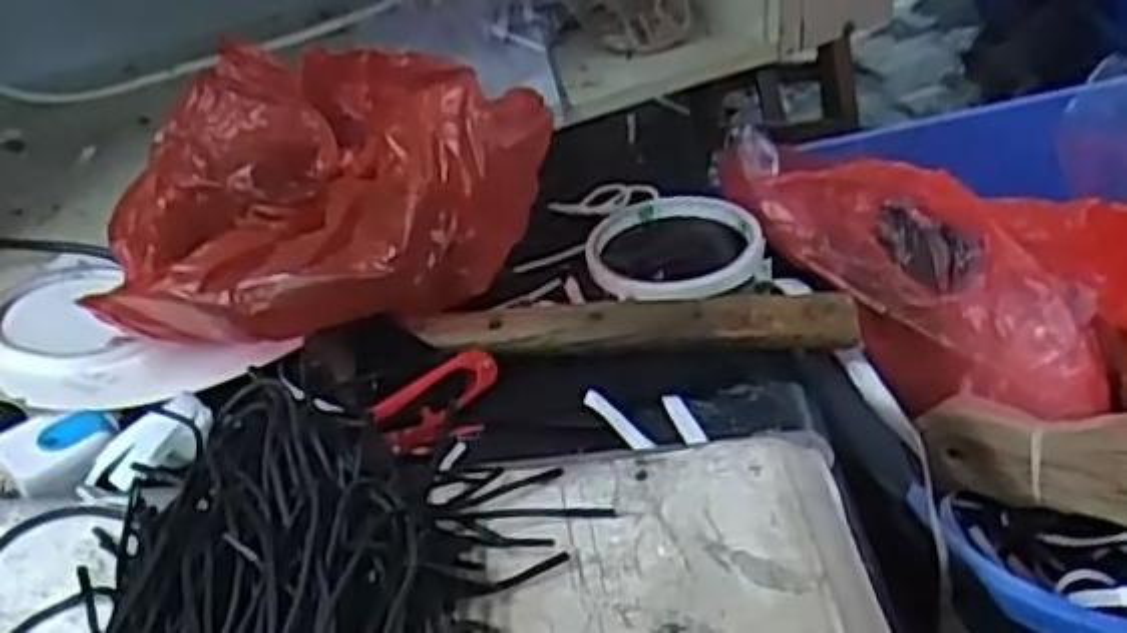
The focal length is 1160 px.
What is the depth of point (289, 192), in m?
0.491
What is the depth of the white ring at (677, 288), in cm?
57.6
